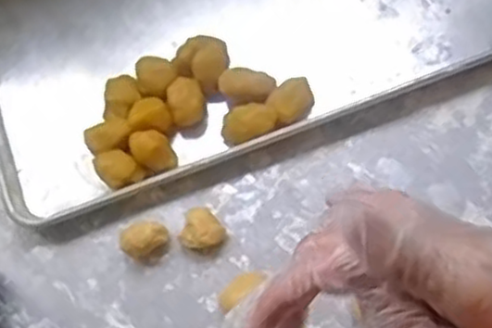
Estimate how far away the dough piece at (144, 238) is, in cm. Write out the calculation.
Opposite edges: (118, 241), (170, 241)
Real span: about 5.0 cm
Span in pixels = 170 - 118 = 52 px
Focal length: about 740 px
Distance = focal length * real span / span in pixels = 740 * 5.0 / 52 = 71.2 cm
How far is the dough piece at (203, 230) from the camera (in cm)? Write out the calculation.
Opposite edges: (178, 235), (227, 235)
Real span: about 4.8 cm
Span in pixels = 227 - 178 = 49 px
Distance = focal length * real span / span in pixels = 740 * 4.8 / 49 = 72.5 cm
